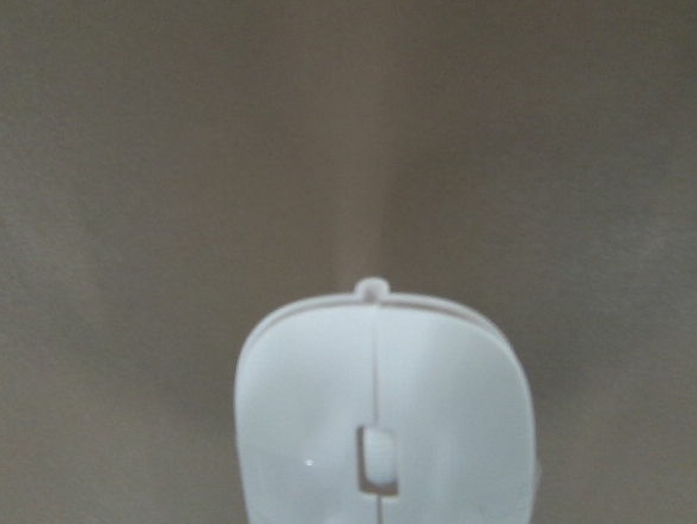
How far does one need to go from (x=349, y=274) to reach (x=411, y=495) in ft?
0.199

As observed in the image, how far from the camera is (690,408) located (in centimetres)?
16.8

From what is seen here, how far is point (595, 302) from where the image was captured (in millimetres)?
148

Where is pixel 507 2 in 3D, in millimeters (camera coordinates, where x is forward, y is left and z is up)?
(112, -32, 52)

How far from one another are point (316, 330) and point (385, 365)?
20 mm

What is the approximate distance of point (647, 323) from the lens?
5.98 inches

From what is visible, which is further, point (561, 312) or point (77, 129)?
point (561, 312)

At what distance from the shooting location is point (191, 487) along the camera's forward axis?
18.5cm

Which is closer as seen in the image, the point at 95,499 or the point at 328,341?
the point at 328,341

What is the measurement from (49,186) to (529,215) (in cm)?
11.4

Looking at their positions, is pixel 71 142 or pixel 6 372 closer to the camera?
pixel 71 142

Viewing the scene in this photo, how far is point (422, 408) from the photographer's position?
142 mm

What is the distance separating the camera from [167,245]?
13.8cm

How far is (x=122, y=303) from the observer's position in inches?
5.78

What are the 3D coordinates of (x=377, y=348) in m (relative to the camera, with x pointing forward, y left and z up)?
(0.139, -0.007, -0.022)

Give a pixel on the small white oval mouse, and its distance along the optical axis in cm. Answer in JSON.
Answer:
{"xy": [381, 432], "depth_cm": 14.2}

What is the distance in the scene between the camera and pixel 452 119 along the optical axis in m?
0.123

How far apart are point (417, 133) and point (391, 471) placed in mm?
86
